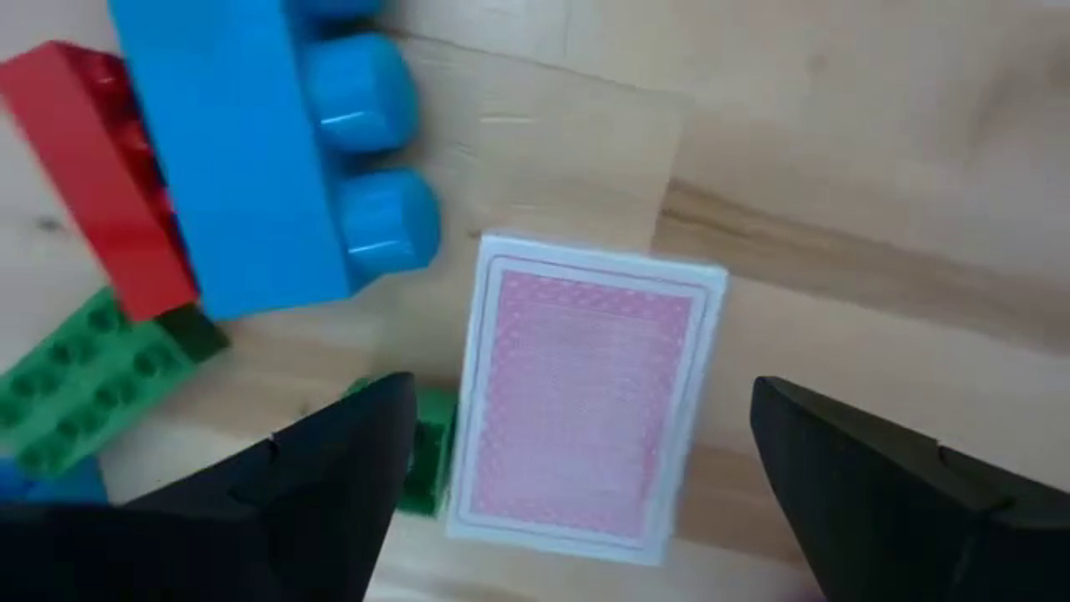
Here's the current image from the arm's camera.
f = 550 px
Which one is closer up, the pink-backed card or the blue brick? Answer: blue brick
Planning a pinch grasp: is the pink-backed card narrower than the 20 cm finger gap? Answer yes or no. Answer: Yes
